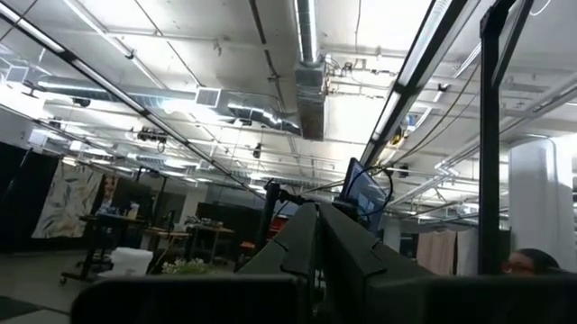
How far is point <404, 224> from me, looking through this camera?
193 inches.
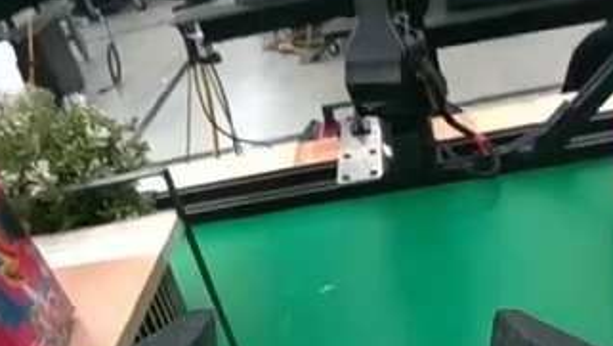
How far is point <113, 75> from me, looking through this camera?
165 inches.
